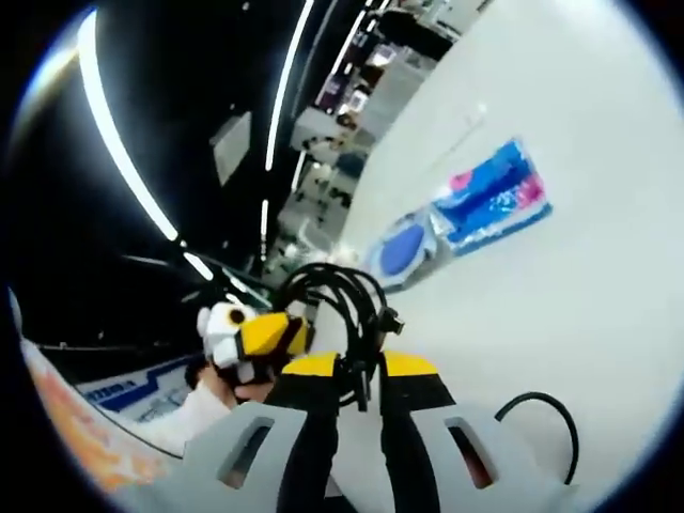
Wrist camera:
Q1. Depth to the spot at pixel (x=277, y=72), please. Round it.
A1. 9 feet

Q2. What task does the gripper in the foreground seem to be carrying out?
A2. Handling a bundle of black cable

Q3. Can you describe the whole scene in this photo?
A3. A tilted fisheye view shows a gripper at a white tabletop with a coiled black cable between its fingers and a shiny plastic packet lying beyond it. On the left, a person in light clothing is near another device with yellow and white parts. Behind them is a large indoor space with a dark ceiling and long strip lights.

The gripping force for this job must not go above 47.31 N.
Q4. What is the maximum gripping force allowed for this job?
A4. The maximum gripping force allowed is 47.31 N.

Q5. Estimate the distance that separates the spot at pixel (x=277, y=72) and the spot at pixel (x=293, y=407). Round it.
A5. 14 feet

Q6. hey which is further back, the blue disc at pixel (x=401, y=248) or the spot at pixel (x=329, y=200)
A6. The spot at pixel (x=329, y=200)

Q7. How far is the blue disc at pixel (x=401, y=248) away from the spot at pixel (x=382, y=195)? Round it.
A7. 1 foot

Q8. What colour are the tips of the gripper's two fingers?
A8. The fingertips are yellow.

